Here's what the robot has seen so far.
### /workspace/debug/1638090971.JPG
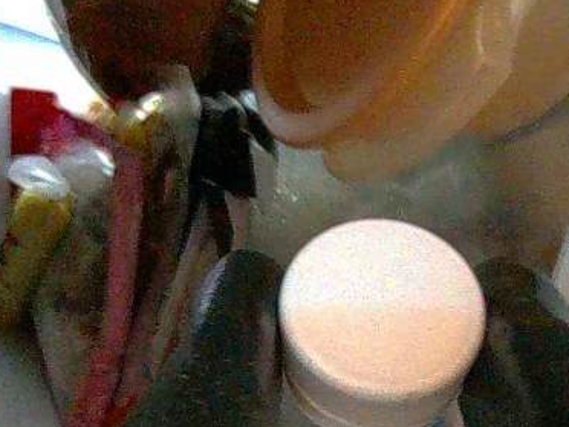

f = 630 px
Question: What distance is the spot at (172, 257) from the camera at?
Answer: 13.2 inches, roughly.

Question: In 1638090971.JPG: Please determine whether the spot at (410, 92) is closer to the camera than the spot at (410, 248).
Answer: nope

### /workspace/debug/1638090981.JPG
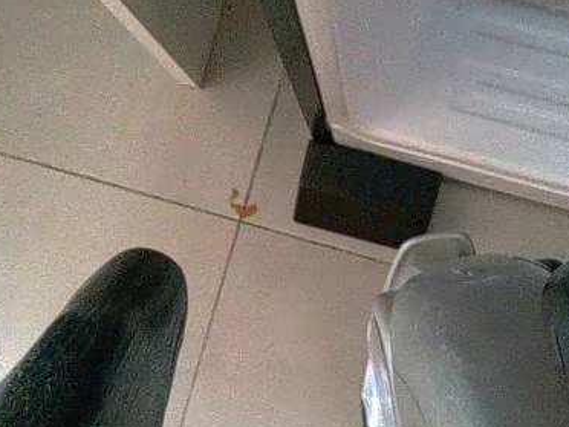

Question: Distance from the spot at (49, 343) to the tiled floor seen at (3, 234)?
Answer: Around 23.0 inches, point to point.

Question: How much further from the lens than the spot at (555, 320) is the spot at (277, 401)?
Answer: Estimated 17.5 inches.

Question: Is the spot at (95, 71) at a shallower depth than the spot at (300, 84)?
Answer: nope

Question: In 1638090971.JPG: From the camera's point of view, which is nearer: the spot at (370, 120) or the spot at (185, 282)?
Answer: Looks like the spot at (370, 120).

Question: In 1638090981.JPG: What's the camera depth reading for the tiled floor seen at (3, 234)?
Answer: Somewhere near 23.8 inches.

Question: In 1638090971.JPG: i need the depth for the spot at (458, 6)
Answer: That's 5.1 inches.

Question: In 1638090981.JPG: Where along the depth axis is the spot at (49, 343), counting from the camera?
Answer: About 2.9 inches from the camera.

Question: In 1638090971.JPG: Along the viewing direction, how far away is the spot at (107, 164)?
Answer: The depth is 14.3 inches.

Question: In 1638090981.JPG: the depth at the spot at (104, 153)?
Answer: I'd estimate 23.7 inches.

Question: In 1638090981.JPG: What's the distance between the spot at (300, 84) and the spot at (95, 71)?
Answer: The distance is about 10.8 inches.

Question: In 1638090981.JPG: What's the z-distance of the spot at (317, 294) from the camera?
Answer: Estimated at 21.5 inches.

